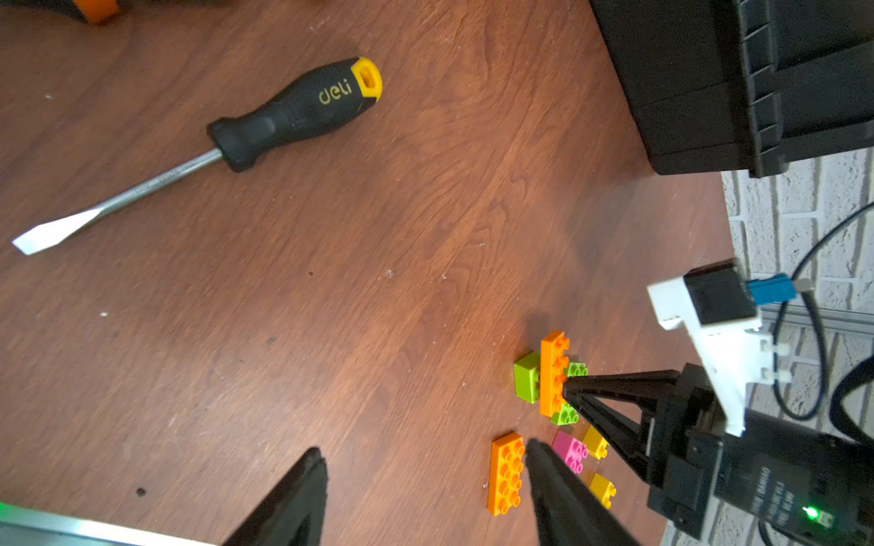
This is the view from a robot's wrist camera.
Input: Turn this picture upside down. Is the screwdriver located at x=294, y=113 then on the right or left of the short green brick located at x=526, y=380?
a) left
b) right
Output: b)
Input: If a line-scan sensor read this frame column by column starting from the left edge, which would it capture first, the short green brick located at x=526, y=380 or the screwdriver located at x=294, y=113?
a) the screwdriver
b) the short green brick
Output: a)
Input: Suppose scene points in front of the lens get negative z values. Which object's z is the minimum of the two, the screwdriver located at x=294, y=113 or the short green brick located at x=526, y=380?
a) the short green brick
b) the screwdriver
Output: a)
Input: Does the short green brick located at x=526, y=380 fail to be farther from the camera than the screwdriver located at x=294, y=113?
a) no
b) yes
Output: a)
